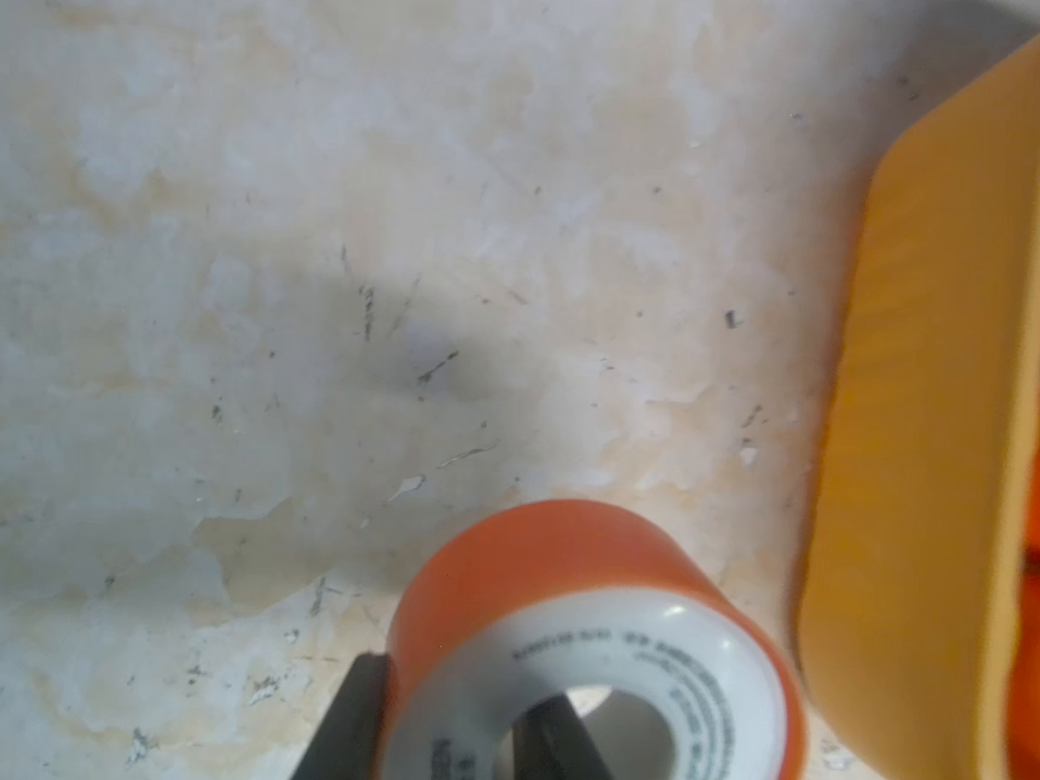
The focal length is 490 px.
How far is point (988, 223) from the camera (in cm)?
13.0
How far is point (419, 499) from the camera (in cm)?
15.7
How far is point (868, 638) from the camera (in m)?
0.136
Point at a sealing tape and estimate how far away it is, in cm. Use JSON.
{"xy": [561, 600], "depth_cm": 6.9}
